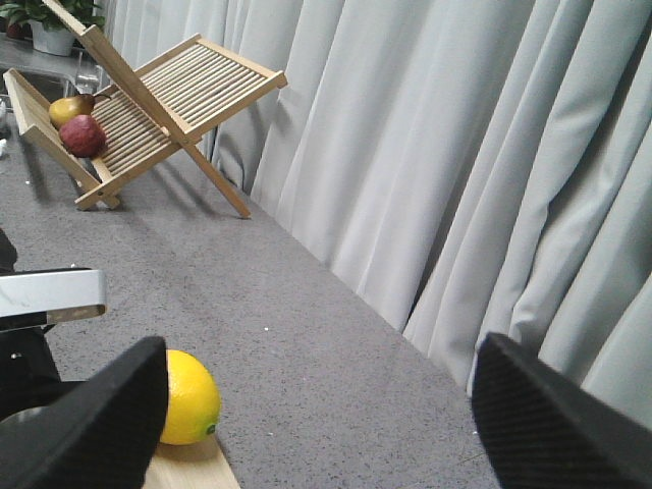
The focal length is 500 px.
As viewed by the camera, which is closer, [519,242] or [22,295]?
[22,295]

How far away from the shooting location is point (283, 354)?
589 millimetres

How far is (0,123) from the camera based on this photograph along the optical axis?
40.66 inches

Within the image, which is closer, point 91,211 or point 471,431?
point 471,431

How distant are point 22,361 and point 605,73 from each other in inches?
20.70

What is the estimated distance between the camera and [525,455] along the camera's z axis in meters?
0.09

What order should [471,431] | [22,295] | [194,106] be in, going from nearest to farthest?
[22,295]
[471,431]
[194,106]

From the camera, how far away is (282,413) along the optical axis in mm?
498

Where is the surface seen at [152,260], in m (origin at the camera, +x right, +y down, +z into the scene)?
(-0.249, 0.037, 0.703)

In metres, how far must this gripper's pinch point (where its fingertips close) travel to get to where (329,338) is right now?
0.54

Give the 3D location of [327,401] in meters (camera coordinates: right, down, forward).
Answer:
(-0.002, 0.179, 0.533)

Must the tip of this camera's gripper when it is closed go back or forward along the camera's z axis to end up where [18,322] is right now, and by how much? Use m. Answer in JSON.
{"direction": "forward", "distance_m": 0.139}

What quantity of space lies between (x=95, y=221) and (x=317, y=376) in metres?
0.43

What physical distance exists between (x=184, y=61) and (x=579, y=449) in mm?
1133

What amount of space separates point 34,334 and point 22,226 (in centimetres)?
45.7

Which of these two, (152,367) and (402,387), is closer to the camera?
(152,367)

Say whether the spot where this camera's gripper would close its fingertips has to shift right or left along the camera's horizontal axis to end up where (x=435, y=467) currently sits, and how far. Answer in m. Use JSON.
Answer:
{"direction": "right", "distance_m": 0.103}

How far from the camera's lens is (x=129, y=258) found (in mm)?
692

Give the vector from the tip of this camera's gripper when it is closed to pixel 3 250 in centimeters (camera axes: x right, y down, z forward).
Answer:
(-23.0, -2.1, 23.7)

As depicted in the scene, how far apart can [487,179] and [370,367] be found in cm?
26.6

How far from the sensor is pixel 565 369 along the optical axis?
51.6 centimetres

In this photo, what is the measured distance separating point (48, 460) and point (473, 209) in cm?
58.0

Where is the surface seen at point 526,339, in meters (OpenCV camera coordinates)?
(0.212, 0.114, 0.543)

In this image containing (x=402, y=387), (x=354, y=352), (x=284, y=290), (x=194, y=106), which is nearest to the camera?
(x=402, y=387)

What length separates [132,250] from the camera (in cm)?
71.6

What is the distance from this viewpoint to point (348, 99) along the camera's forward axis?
0.79 metres

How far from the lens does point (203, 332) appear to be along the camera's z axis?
58.2 centimetres
